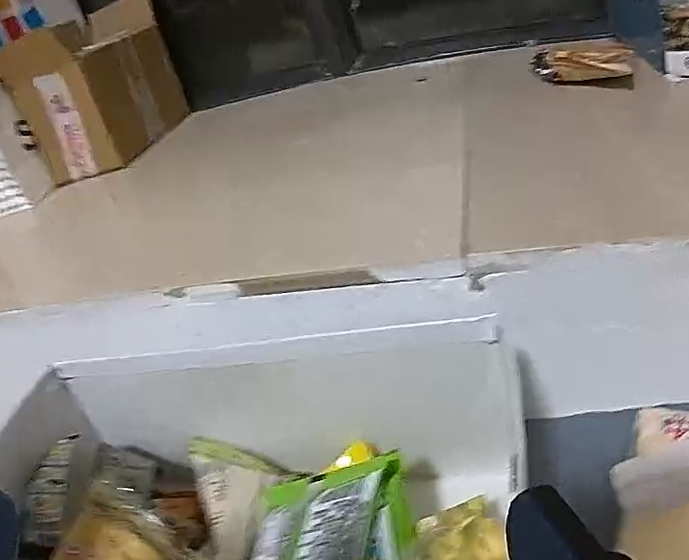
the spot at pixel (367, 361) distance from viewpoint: 12.1 inches
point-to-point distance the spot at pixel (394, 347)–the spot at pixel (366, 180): 7.4 inches
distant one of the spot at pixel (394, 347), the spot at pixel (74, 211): The spot at pixel (74, 211)
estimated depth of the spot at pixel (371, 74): 30.2 inches
